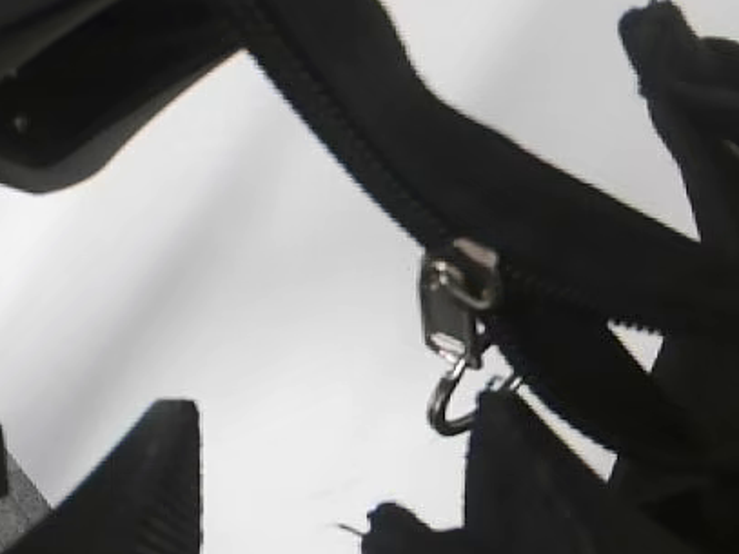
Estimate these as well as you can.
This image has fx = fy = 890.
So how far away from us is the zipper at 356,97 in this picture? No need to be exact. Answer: 10 centimetres.
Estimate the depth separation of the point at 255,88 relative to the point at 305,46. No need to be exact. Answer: 31 centimetres.
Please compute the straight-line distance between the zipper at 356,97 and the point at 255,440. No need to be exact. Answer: 29 centimetres.
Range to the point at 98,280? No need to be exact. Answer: 45 centimetres.
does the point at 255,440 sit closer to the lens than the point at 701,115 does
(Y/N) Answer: N.
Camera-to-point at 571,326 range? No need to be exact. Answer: 13 centimetres.
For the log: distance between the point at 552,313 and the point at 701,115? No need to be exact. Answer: 5 centimetres.
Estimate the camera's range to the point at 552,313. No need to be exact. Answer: 12 centimetres.
